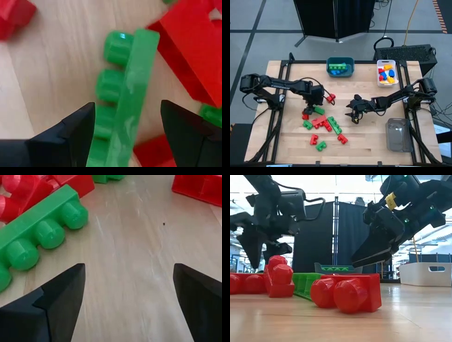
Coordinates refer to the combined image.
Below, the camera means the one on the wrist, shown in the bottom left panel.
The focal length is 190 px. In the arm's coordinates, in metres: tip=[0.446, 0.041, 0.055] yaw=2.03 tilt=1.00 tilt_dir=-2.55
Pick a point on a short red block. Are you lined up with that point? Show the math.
Short red block: pixel (209, 181)
Spot straight below the gripper: (139, 302)
Error right in the picture ≈ 0.080 m
Error up in the picture ≈ 0.109 m
Picture right, in the arm's axes = (cos(yaw), sin(yaw)) = (cos(2.03), sin(2.03)) = (-0.443, 0.896)
Picture up, in the arm's axes = (-sin(yaw), cos(yaw)) = (-0.896, -0.443)
Move = error right × picture right + error up × picture up = 0.080 × (-0.443, 0.896) + 0.109 × (-0.896, -0.443) = (-0.133, 0.023) m
New position = tip + move = (0.446, 0.041) + (-0.133, 0.023) = (0.313, 0.064) m
Length of the move = √((-0.133)² + 0.023²) = 0.135 m
Lined up (within 0.02 m)? 0.135 ≥ 0.02, so no
